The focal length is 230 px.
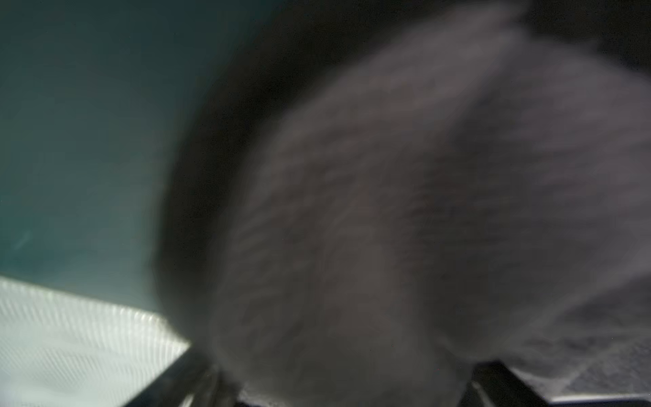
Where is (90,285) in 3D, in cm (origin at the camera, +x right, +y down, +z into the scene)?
(-10.3, 3.4, 9.9)

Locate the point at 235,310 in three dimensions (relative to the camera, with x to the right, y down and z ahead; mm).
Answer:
(-25, 28, 64)

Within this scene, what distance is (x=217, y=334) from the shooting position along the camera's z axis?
0.07 meters

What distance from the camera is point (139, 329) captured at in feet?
0.40

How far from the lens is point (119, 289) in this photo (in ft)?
0.33

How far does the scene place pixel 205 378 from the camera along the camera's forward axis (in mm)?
72

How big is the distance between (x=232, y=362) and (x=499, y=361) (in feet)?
0.27

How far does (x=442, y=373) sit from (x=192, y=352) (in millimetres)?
80

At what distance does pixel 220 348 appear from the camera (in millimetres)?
65

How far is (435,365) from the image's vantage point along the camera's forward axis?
0.228 ft

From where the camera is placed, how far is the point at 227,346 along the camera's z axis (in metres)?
0.06

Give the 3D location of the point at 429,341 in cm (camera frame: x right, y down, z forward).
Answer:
(3.2, 4.0, 6.9)

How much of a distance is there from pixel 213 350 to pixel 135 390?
18.2 cm

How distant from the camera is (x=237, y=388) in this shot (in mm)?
64

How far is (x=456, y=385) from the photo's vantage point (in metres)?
0.07
